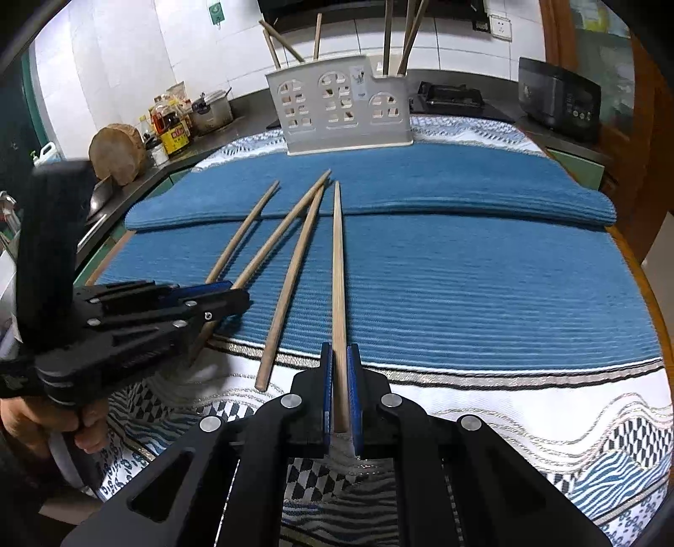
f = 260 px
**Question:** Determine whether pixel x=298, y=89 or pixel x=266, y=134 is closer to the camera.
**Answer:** pixel x=298, y=89

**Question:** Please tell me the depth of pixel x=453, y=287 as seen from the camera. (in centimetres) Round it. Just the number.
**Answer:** 16

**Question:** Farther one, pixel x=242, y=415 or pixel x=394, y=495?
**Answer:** pixel x=242, y=415

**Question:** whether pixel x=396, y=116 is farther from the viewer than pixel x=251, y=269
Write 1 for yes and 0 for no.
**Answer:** 1

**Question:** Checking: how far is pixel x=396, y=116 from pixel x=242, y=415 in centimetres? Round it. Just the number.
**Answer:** 37

